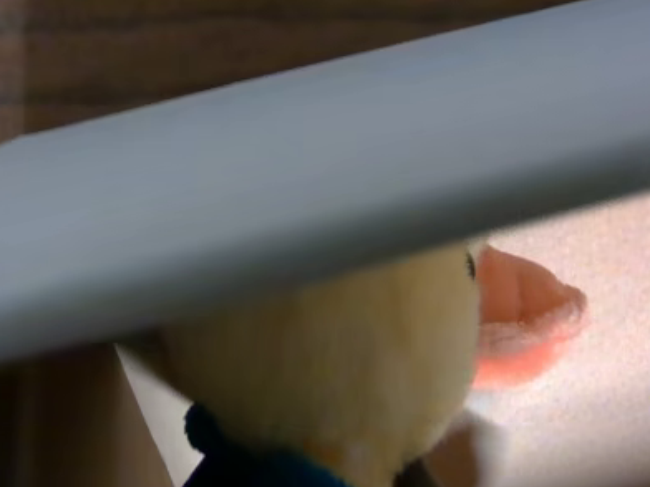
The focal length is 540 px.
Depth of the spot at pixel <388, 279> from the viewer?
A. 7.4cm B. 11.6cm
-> A
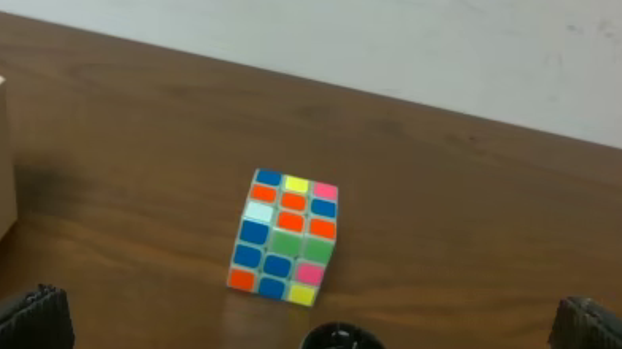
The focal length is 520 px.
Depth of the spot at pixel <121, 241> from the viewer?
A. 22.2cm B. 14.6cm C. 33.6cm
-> C
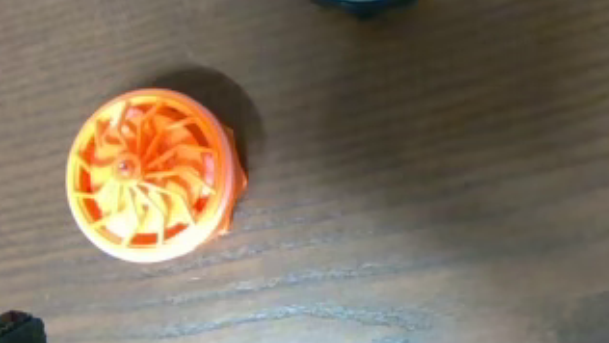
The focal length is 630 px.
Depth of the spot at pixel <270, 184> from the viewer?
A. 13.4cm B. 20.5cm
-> B
